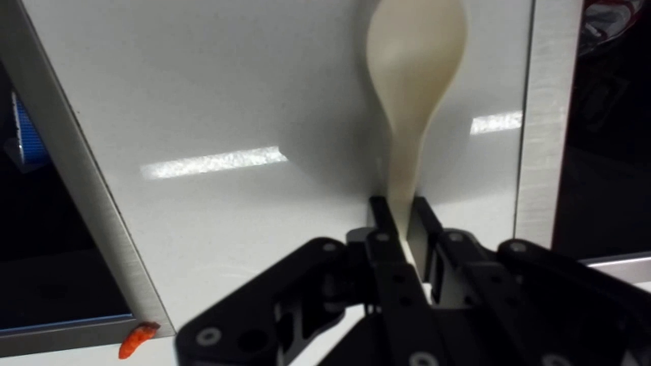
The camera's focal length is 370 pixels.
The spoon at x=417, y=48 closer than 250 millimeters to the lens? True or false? true
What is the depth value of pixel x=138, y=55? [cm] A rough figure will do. 14
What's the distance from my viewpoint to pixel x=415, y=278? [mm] 98
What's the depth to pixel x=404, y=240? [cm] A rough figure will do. 17
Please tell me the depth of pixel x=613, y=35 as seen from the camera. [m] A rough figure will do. 0.35
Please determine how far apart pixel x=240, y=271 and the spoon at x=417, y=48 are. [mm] 130
